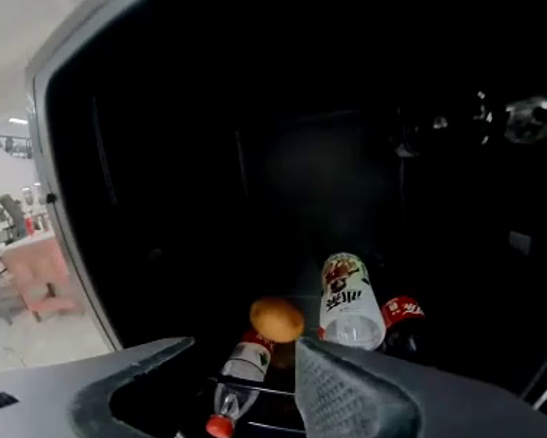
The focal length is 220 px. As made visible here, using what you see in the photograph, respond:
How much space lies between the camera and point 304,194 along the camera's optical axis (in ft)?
1.258

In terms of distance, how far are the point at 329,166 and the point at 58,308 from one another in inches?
99.27

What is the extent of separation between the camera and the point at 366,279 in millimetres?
315

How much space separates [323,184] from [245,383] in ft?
1.074

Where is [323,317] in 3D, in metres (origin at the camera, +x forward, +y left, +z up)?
(0.265, -0.066, -0.124)

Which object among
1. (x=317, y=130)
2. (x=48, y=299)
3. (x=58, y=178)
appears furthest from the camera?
(x=48, y=299)

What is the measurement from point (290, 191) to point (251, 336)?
26.6 centimetres

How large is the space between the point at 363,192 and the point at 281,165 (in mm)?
146

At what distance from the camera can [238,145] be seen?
1.271 ft

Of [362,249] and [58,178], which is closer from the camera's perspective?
[58,178]

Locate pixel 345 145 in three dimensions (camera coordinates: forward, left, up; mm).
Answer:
(346, -116, 119)

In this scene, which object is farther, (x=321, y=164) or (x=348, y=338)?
(x=321, y=164)

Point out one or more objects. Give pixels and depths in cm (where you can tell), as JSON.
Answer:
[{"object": "pale cup", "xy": [348, 301], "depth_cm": 26.1}, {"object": "wire shelf", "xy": [261, 430]}, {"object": "clear bottle", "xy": [245, 367]}]

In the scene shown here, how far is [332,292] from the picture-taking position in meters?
0.291

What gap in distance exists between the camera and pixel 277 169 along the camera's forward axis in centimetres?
38.4

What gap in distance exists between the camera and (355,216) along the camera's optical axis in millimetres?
376

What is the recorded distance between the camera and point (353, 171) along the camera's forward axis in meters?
0.355

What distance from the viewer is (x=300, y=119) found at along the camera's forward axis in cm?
35.0
